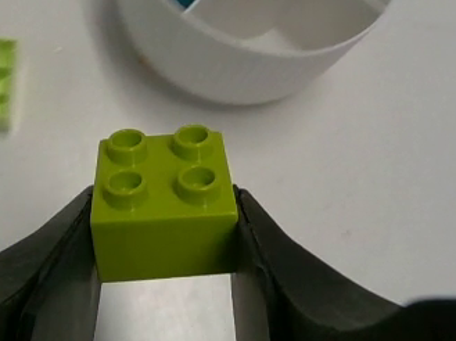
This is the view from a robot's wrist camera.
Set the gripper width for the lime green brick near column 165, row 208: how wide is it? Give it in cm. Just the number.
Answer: 3.2
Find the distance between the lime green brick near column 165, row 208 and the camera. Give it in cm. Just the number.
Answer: 12.0
